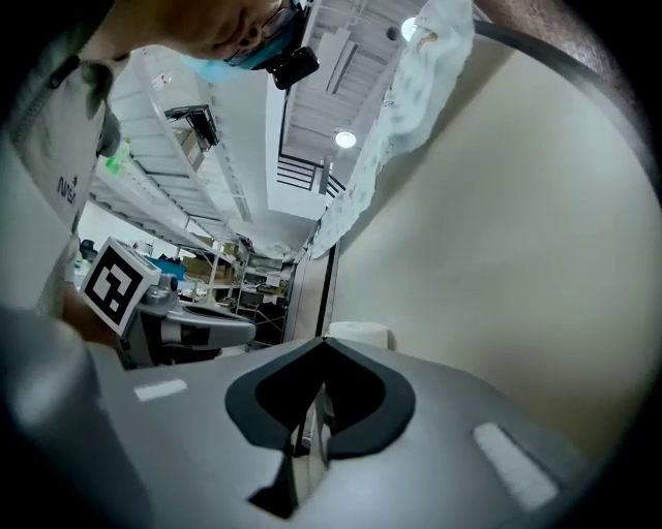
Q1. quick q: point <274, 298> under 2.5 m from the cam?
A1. nope

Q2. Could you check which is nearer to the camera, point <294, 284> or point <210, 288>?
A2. Point <210, 288> is nearer.

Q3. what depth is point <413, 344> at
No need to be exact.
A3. Point <413, 344> sits about 0.2 m away.

